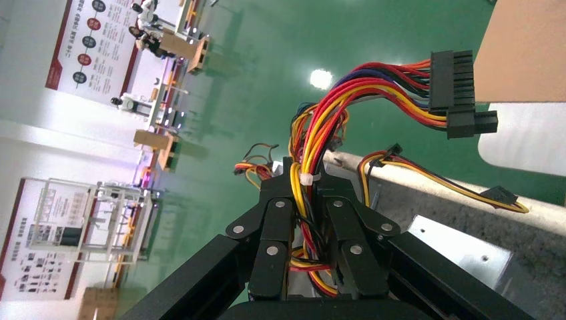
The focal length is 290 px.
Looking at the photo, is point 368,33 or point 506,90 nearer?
point 506,90

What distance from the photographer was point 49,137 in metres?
7.445

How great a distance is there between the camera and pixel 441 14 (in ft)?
5.447

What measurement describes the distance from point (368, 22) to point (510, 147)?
1.849m

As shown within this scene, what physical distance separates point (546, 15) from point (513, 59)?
0.188 feet

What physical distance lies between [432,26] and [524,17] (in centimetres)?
154.3

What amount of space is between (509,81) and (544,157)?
29.6 centimetres

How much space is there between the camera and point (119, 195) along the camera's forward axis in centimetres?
778.6

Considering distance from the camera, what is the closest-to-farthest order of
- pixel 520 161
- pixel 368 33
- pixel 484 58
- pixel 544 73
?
pixel 544 73 < pixel 484 58 < pixel 520 161 < pixel 368 33

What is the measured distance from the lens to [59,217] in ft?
24.900

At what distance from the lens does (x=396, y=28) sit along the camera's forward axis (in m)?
1.915

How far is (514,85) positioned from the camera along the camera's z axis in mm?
377

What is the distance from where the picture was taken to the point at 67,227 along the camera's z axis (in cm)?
770.9

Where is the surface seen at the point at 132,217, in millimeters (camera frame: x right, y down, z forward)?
(-4126, 1463, 7897)

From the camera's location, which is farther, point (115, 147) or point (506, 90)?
point (115, 147)

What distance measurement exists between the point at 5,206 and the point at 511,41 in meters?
9.865

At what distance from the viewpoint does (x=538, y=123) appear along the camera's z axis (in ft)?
1.915

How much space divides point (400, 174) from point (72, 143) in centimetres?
928.8

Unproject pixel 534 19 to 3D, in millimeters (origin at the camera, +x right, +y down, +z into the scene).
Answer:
(329, -189, 377)

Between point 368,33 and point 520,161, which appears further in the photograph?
point 368,33

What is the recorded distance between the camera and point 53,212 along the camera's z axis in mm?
7530

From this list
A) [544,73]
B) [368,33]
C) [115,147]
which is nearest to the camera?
[544,73]

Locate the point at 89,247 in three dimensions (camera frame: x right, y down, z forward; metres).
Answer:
(-5.165, 2.247, 7.676)
